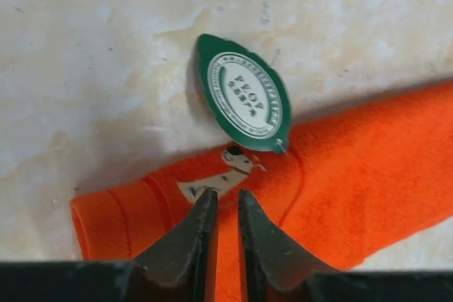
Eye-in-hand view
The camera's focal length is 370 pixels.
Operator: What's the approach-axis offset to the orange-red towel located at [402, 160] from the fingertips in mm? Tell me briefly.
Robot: Looks like 78 mm.
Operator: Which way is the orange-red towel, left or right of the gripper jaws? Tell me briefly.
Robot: Right for the orange-red towel.
